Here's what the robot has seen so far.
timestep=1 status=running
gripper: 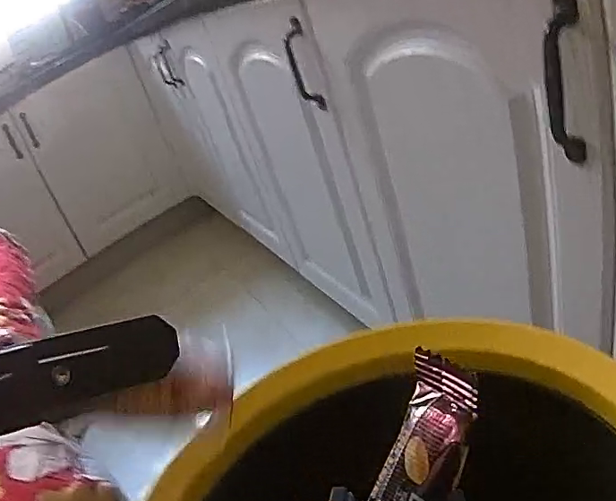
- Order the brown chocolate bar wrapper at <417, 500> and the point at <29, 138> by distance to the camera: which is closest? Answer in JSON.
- {"result": "brown chocolate bar wrapper at <417, 500>"}
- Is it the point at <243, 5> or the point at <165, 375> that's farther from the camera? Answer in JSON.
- {"result": "point at <243, 5>"}
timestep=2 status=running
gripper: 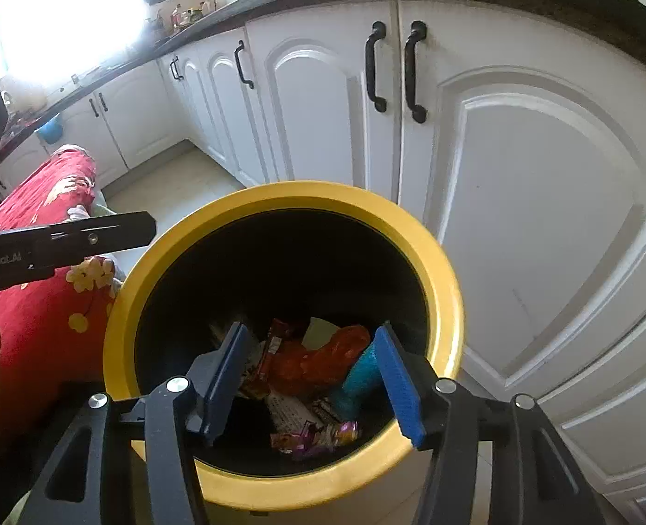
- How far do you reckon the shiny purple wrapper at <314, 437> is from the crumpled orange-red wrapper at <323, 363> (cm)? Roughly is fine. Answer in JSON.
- {"result_cm": 9}
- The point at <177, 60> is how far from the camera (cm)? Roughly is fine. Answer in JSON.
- {"result_cm": 88}
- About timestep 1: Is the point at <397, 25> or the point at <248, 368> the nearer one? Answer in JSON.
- {"result": "point at <397, 25>"}
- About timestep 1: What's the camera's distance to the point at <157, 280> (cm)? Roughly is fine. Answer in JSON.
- {"result_cm": 160}
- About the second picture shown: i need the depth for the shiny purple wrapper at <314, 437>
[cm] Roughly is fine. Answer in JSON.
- {"result_cm": 28}
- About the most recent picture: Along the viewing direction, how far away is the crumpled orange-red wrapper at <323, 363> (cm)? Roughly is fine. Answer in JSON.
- {"result_cm": 30}
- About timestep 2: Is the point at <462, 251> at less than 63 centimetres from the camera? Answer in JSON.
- {"result": true}
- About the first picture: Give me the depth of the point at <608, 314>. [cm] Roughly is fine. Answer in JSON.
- {"result_cm": 40}
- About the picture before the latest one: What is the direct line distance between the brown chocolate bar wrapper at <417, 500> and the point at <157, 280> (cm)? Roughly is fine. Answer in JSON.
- {"result_cm": 158}
